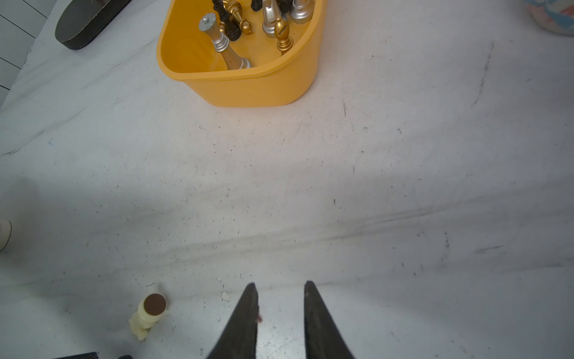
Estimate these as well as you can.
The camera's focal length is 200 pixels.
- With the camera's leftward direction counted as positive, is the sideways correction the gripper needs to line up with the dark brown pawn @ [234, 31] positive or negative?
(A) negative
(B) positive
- (B)
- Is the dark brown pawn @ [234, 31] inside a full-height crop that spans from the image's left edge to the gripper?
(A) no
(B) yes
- (B)
